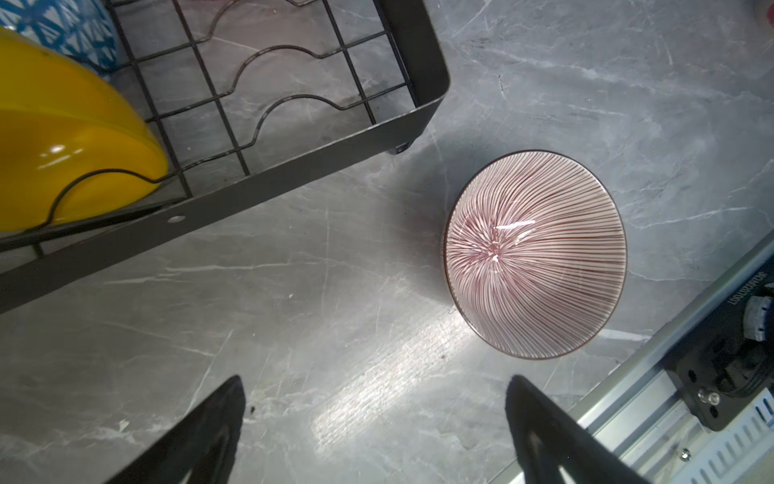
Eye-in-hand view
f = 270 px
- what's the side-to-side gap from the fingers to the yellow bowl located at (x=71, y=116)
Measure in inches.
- 4.6 inches left
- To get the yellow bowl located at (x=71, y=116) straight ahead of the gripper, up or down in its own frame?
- up
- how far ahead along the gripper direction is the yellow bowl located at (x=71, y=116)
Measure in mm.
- ~49 millimetres
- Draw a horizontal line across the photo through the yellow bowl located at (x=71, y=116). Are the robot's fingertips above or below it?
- below
